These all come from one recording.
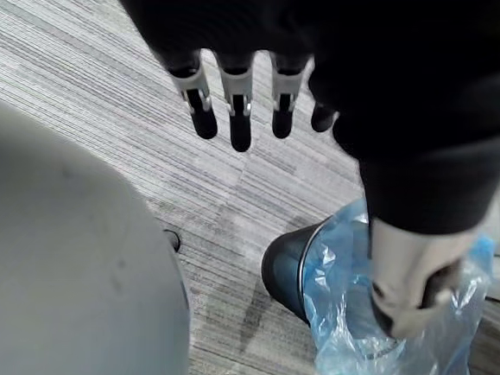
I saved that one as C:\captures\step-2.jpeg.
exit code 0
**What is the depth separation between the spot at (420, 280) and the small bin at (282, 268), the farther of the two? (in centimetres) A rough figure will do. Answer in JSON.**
{"estimate_cm": 42}

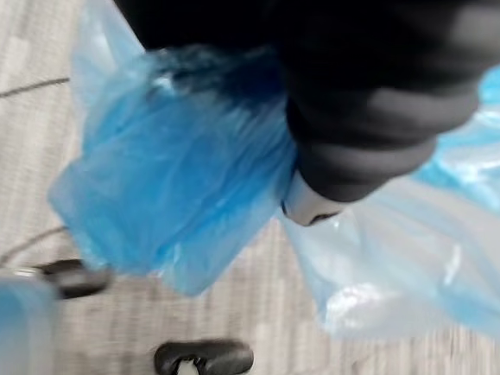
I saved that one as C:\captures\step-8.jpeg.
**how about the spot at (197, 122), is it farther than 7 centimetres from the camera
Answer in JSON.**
{"estimate": true}

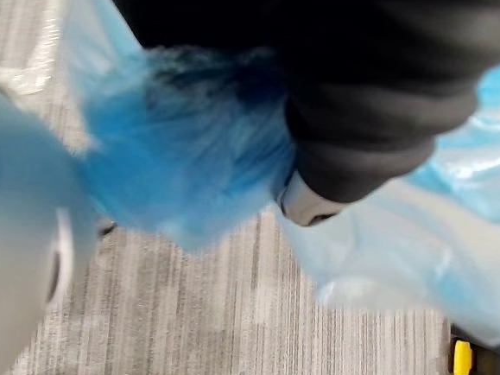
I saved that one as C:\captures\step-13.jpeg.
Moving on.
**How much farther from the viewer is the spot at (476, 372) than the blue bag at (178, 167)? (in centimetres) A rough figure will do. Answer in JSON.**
{"estimate_cm": 68}

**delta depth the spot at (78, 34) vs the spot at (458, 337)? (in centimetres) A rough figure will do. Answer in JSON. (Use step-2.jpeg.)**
{"estimate_cm": 26}

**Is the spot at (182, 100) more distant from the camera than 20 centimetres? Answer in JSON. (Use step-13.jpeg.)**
{"estimate": false}

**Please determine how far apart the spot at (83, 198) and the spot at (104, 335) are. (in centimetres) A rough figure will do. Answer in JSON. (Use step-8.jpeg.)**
{"estimate_cm": 53}

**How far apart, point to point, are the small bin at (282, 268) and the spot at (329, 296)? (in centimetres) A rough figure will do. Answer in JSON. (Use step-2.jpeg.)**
{"estimate_cm": 19}

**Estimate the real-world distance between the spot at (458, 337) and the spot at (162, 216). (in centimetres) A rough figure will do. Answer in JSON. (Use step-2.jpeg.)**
{"estimate_cm": 52}

